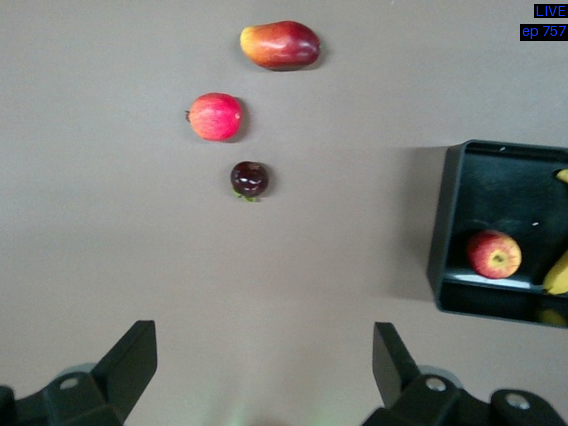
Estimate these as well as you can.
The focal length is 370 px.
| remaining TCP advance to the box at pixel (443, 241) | 14.1 inches |
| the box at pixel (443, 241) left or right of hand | right |
